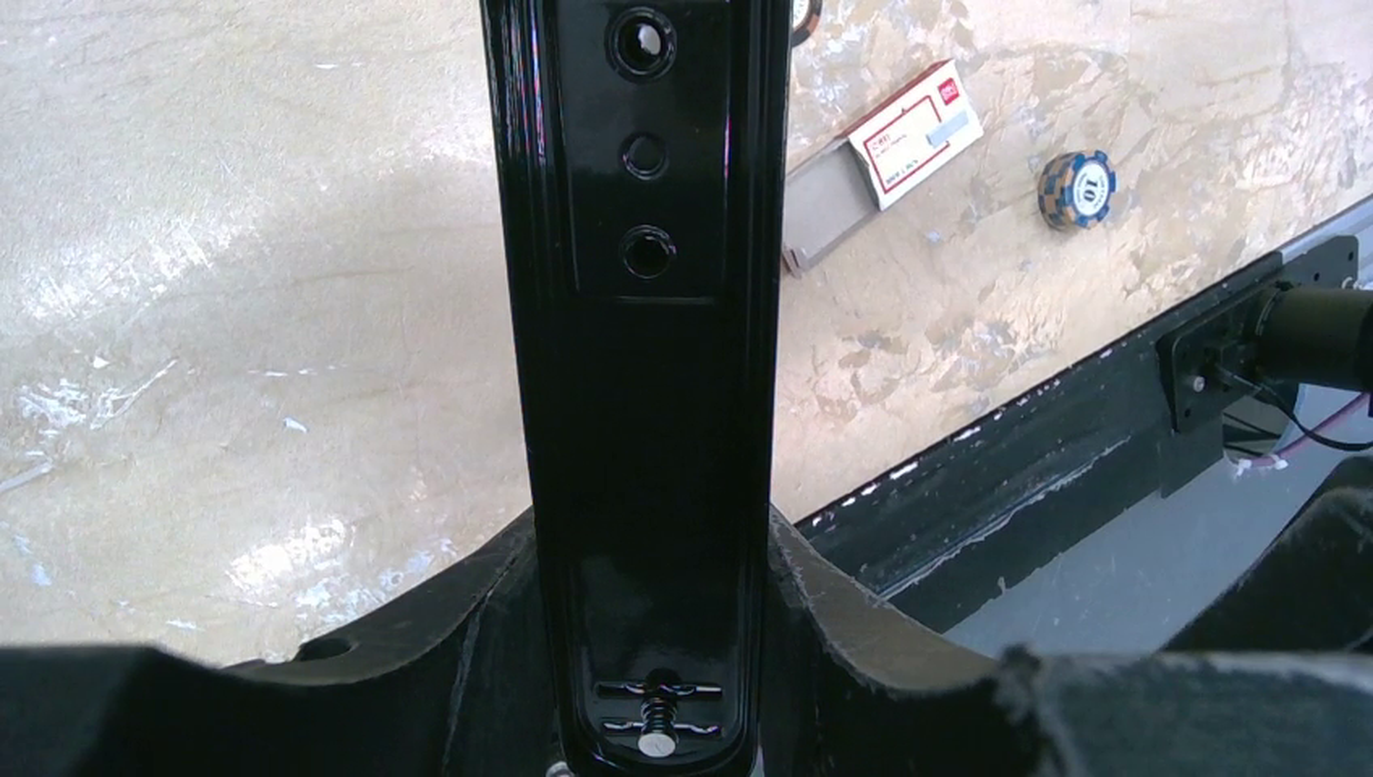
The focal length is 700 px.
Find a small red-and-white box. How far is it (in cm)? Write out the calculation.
Pixel: (922, 125)
Edges: (889, 99), (940, 166)
Apparent span = √((940 − 889)² + (166 − 99)²) = 84 px
Physical span ≈ 4.0 cm
Distance from the camera = focal length × physical span ÷ apparent span = 700 × 4.0 ÷ 84 = 33.3 cm
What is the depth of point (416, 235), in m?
0.252
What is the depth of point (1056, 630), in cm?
44.7
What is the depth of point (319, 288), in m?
0.242
